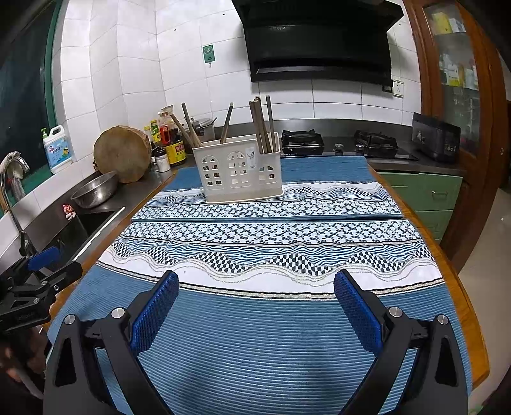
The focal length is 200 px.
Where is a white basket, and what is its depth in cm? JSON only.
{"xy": [233, 170], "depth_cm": 42.7}
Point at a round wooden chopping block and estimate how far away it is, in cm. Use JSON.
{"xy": [123, 149], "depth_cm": 74.6}
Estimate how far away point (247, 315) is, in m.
0.225
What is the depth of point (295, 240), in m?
0.325
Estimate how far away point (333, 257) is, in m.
0.283
